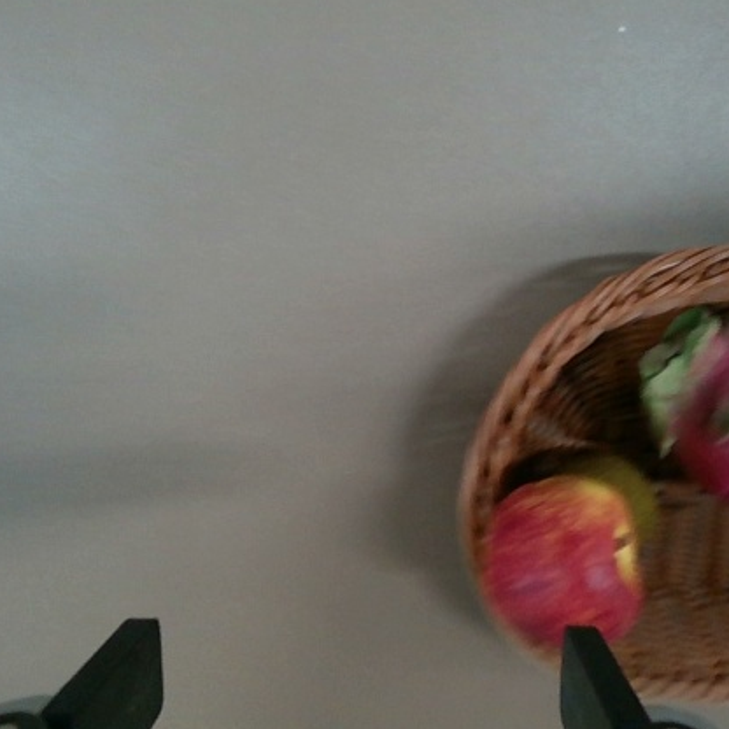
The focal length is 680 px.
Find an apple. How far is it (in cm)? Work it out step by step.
Position in the image: (561, 540)
Edges: (481, 571), (634, 554)
Size in pixels = sqrt((634 - 481)^2 + (571 - 554)^2) = 154 px
Actual size ≈ 6.4 cm
Distance from the camera = focal length * actual size / size in pixels = 680 * 6.4 / 154 = 28.3 cm
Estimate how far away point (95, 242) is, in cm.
33.3
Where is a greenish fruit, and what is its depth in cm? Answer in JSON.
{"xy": [584, 461], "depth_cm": 33.8}
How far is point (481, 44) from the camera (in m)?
0.32
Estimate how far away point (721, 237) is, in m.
0.36
